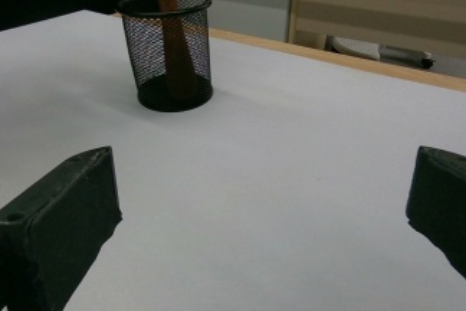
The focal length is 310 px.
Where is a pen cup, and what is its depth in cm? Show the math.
Position in the image: (167, 35)
Opposite edges: (164, 12), (166, 111)
Size in pixels = sqrt((166 - 164)^2 + (111 - 12)^2) = 99 px
Real size: about 9.4 cm
Distance = focal length * real size / size in pixels = 310 * 9.4 / 99 = 29.4 cm
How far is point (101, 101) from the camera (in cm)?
33.4
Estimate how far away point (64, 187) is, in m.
0.07
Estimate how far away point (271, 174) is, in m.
0.24
